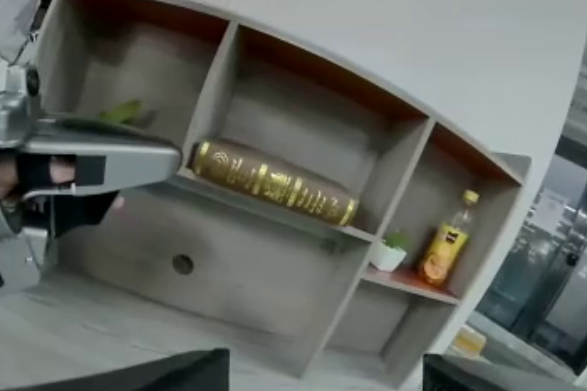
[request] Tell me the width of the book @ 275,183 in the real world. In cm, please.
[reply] Close to 5.4 cm.
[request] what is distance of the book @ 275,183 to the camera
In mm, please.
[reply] 313 mm.
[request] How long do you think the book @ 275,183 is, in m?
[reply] My estimate is 0.227 m.
